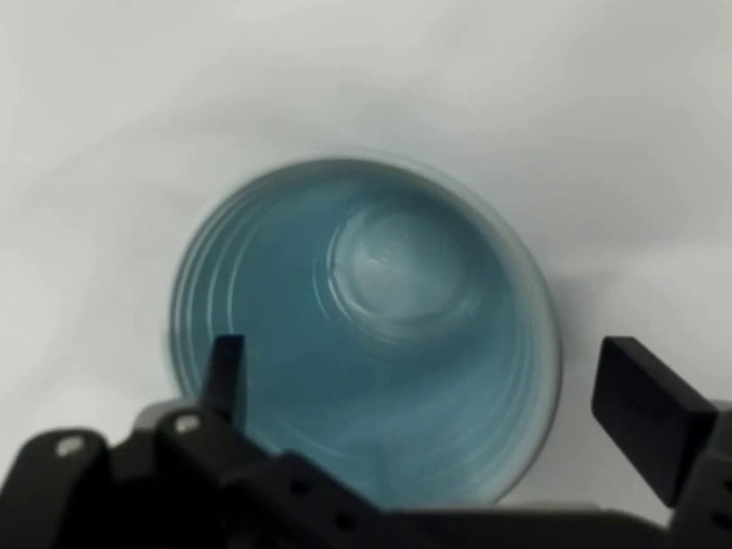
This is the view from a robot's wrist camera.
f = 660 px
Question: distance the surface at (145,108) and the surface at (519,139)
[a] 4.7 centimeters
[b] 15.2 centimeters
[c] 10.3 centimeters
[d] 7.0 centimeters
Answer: [b] 15.2 centimeters

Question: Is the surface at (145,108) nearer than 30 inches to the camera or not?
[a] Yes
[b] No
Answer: [a] Yes

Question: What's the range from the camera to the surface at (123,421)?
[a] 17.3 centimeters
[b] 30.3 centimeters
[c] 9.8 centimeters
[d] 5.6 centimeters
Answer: [b] 30.3 centimeters

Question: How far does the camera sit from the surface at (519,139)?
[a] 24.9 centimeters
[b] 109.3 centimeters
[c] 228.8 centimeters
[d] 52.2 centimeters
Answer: [a] 24.9 centimeters

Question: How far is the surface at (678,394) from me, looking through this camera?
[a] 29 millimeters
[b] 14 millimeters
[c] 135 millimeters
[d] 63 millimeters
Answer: [c] 135 millimeters

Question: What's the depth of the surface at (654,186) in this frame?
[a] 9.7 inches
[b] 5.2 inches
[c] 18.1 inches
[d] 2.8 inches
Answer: [a] 9.7 inches

